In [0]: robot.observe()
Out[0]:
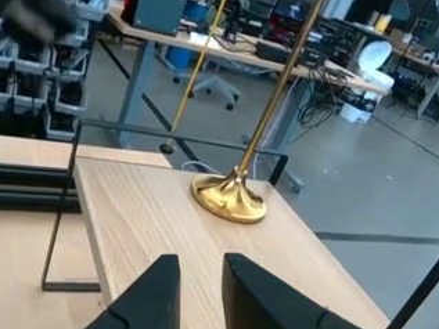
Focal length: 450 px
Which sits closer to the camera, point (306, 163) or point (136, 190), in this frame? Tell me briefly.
Point (136, 190) is closer.
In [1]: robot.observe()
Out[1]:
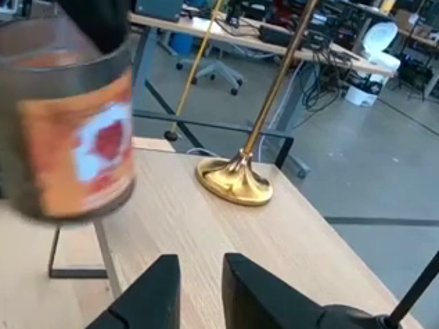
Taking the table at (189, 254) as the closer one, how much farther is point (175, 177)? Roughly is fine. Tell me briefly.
8 centimeters.
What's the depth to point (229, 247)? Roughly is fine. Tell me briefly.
It's about 30 centimeters away.
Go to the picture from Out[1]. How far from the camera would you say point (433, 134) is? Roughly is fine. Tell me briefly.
504 centimeters, roughly.
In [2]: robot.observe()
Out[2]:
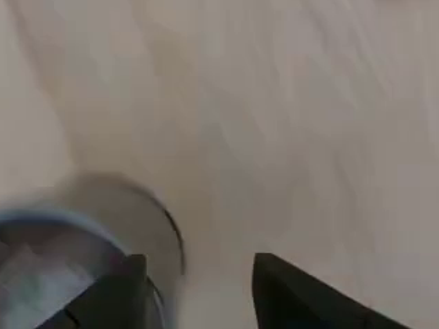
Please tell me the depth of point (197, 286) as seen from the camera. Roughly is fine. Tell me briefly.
Roughly 20 centimeters from the viewpoint.
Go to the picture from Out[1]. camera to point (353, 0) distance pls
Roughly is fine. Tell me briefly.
About 498 centimeters.
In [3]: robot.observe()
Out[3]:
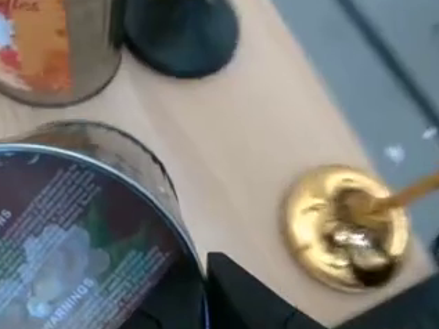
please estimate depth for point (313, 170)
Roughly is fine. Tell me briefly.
Approximately 25 centimeters.
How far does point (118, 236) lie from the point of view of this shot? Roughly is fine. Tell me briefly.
That's 12 centimeters.
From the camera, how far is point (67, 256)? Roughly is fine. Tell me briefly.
About 12 centimeters.
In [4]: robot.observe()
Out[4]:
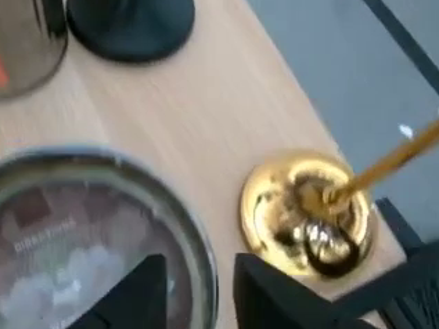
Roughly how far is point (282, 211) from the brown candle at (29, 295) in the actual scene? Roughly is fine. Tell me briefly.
About 12 centimeters.
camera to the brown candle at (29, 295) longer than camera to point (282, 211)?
No
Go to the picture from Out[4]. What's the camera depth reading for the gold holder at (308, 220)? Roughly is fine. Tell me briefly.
Maybe 20 centimeters.
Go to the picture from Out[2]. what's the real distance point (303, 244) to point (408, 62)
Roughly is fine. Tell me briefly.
About 9 centimeters apart.
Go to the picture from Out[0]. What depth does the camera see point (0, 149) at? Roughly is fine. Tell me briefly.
The depth is 57 centimeters.
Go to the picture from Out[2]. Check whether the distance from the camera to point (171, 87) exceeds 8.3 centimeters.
Yes
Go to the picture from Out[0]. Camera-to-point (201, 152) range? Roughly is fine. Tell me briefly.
Depth: 300 centimeters.
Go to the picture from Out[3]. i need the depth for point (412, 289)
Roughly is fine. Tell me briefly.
23 centimeters.
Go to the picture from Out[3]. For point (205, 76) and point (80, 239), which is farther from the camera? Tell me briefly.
Looks like point (205, 76).
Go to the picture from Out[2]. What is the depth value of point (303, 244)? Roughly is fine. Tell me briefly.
Close to 20 centimeters.
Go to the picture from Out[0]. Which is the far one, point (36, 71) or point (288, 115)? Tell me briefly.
Point (288, 115) sits farther back.
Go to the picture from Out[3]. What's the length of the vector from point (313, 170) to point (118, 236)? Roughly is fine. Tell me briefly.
approx 15 centimeters
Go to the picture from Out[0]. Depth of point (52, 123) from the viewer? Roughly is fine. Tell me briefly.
Around 211 centimeters.
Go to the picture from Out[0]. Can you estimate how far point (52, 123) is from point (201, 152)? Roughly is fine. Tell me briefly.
About 114 centimeters apart.
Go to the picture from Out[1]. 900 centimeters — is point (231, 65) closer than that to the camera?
Yes
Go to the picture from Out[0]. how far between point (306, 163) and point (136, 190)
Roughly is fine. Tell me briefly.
It's about 325 centimeters.
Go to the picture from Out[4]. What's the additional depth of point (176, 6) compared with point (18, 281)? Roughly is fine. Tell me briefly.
That's about 6 centimeters.
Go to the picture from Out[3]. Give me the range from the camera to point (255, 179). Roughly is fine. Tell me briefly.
It's about 24 centimeters away.
